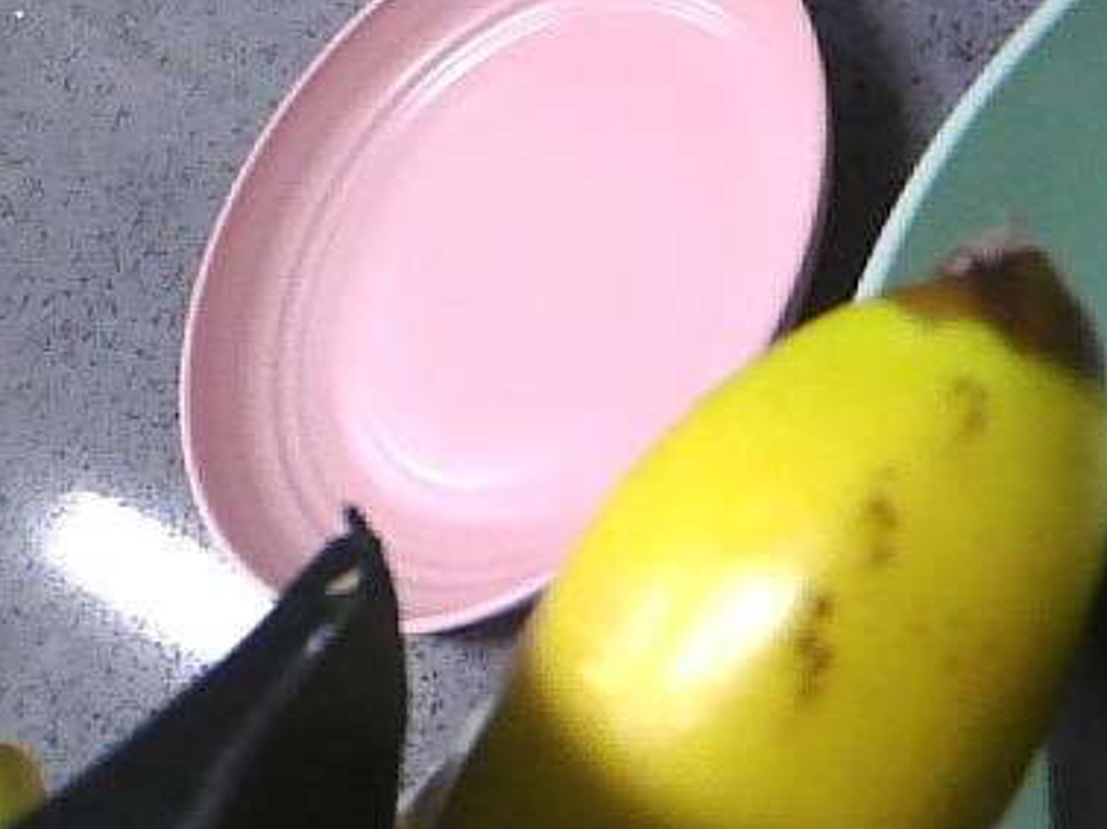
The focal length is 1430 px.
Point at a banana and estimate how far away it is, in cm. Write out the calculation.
Position in the image: (798, 651)
Opposite edges: (580, 540), (1017, 780)
Span in pixels = sqrt((1017 - 580)^2 + (780 - 540)^2) = 499 px
Actual span: about 3.2 cm
Depth = focal length * actual span / span in pixels = 1430 * 3.2 / 499 = 9.2 cm
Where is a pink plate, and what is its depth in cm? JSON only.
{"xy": [522, 215], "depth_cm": 37.8}
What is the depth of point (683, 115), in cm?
35.9
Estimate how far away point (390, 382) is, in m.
0.38
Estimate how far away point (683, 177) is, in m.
0.35
